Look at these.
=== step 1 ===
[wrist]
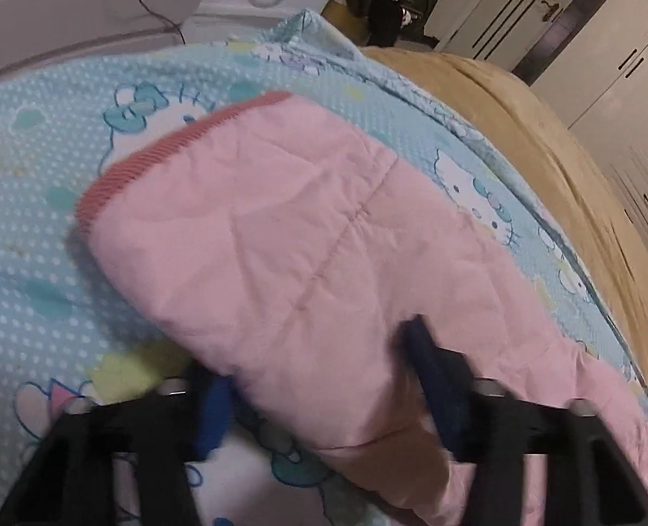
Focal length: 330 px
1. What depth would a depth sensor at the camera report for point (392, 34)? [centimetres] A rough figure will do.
112 cm.
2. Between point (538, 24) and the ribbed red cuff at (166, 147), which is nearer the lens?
The ribbed red cuff at (166, 147).
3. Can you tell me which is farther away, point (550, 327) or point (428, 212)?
Point (550, 327).
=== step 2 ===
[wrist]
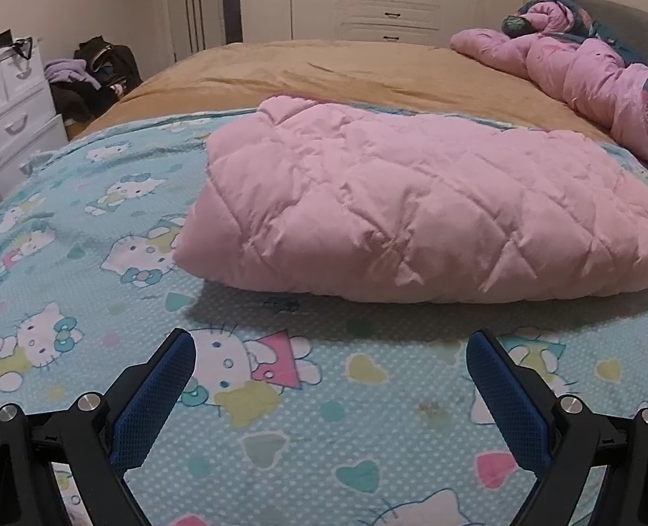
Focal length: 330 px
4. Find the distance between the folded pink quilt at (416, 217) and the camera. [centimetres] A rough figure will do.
23 cm.
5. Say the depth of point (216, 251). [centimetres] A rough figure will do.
23 cm.
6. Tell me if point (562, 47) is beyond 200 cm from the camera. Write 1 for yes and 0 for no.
0
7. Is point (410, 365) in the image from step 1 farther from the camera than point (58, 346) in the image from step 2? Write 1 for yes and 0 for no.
0
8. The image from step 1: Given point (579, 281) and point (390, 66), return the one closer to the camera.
Point (579, 281).
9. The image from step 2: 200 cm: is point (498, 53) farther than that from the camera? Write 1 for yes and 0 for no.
0
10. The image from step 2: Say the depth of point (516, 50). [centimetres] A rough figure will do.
105 cm.
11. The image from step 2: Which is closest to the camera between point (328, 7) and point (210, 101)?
Point (210, 101).
